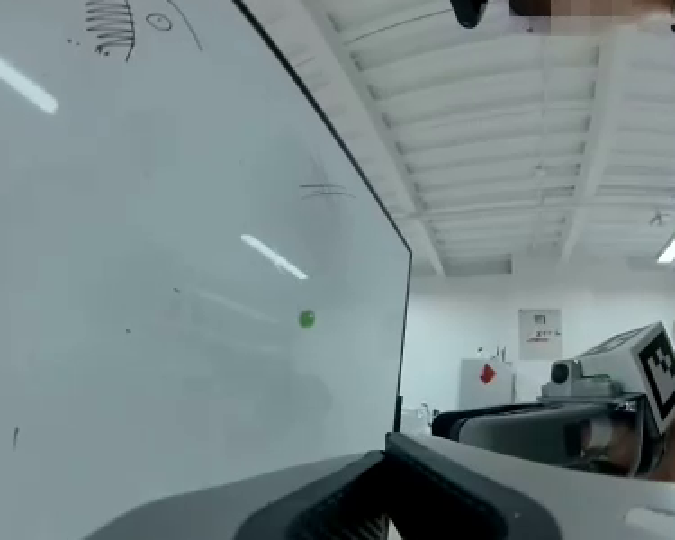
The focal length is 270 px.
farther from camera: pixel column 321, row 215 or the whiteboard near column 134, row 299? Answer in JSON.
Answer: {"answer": "pixel column 321, row 215"}
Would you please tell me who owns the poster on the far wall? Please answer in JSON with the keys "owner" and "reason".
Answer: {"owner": null, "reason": "The photo can't show who owns the poster."}
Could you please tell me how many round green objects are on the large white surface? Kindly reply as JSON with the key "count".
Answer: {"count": 1}
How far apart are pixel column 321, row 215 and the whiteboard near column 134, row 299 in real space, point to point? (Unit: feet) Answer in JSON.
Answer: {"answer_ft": 1.3}
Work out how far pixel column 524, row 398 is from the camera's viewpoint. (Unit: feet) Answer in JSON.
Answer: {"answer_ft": 7.5}
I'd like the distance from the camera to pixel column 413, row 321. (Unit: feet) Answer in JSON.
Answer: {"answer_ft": 11.0}
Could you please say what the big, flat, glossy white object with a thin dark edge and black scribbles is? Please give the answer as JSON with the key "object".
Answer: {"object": "whiteboard"}
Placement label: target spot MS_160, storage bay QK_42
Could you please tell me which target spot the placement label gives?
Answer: It gives MS_160.
